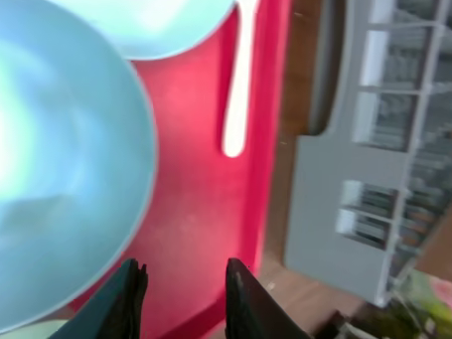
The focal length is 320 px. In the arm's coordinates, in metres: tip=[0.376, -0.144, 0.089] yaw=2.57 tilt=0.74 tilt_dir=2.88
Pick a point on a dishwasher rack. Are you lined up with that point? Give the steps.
Dishwasher rack: at (384, 165)
Where the gripper would land if lowered straight down: (63, 192)
Offset right in the image ~ 0.262 m
Offset up in the image ~ -0.016 m (as if seen from straight overhead; perspective puts the point's pixel above the landing spot)
Image right, in the arm's axes = (cos(yaw), sin(yaw)) = (cos(2.57), sin(2.57)) = (-0.841, 0.541)
Image up, in the arm's axes = (-sin(yaw), cos(yaw)) = (-0.541, -0.841)
Move = offset right * image right + offset up * image up = 0.262 * (-0.841, 0.541) + (-0.016) * (-0.541, -0.841) = (-0.212, 0.155) m
Target = tip + move = (0.376, -0.144) + (-0.212, 0.155) = (0.164, 0.011) m
Distance to move = sqrt((-0.212)**2 + 0.155**2) = 0.263 m
Lined up (within 0.02 m)? 0.263 >= 0.02, so no
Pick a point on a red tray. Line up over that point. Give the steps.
Red tray: at (206, 220)
Where the gripper would land if lowered straight down: (63, 192)
Offset right in the image ~ 0.116 m
Offset up in the image ~ -0.053 m
Image right, in the arm's axes = (cos(yaw), sin(yaw)) = (cos(2.57), sin(2.57)) = (-0.841, 0.541)
Image up, in the arm's axes = (-sin(yaw), cos(yaw)) = (-0.541, -0.841)
Move = offset right * image right + offset up * image up = 0.116 * (-0.841, 0.541) + (-0.053) * (-0.541, -0.841) = (-0.069, 0.107) m
Target = tip + move = (0.376, -0.144) + (-0.069, 0.107) = (0.307, -0.037) m
Distance to move = sqrt((-0.069)**2 + 0.107**2) = 0.127 m
Already lined up (within 0.02 m)? 0.127 >= 0.02, so no
